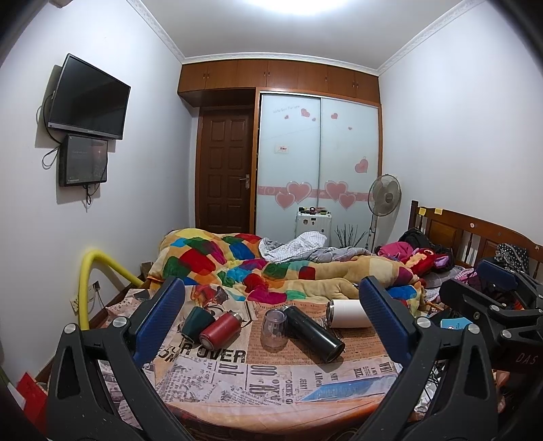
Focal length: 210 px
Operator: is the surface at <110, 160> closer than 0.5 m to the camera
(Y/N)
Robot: N
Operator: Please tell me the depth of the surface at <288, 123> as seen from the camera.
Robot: 2.23 m
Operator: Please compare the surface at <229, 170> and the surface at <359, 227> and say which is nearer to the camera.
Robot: the surface at <359, 227>
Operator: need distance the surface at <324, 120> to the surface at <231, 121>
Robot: 1.38 m
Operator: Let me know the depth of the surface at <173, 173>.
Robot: 2.40 m
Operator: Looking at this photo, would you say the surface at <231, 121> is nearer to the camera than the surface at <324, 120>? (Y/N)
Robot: N
